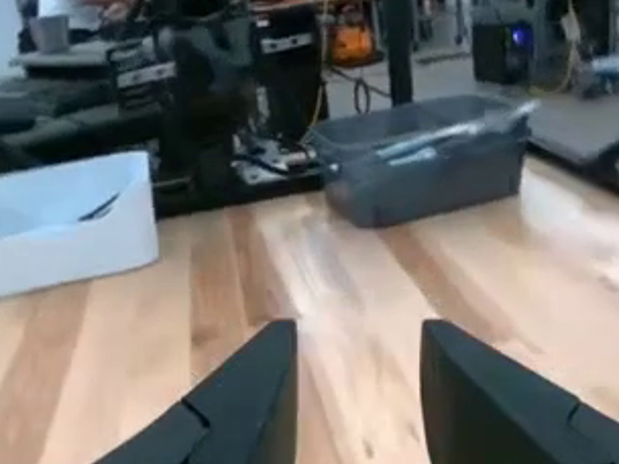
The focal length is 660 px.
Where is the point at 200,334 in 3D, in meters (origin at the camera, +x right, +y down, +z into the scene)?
(-0.078, 0.074, 0.473)

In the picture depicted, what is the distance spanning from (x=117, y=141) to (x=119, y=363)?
80.9 centimetres

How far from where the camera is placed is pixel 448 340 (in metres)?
0.096

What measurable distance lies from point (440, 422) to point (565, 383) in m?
0.316

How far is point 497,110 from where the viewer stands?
2.253 ft

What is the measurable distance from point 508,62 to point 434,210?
4031mm

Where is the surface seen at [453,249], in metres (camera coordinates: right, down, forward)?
(0.121, 0.015, 0.563)

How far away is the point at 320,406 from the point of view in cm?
38.2

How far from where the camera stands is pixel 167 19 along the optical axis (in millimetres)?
569

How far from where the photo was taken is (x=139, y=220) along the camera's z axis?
0.607 m

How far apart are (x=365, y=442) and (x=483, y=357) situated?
27.5 centimetres

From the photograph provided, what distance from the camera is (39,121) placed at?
118.4 centimetres

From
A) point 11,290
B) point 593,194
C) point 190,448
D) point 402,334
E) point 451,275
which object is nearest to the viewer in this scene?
point 190,448

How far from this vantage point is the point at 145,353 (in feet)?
1.501

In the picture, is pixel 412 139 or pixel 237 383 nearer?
pixel 237 383

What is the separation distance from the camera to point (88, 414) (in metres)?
0.398

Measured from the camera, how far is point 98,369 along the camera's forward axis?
0.444 m

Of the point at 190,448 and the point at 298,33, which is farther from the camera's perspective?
the point at 298,33

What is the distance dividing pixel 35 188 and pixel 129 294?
25.0 cm

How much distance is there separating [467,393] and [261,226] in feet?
1.918

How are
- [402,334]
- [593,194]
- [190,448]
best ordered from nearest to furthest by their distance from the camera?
[190,448] < [402,334] < [593,194]

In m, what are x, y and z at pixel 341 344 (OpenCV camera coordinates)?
(0.021, 0.075, 0.441)

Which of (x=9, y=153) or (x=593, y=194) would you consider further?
(x=9, y=153)
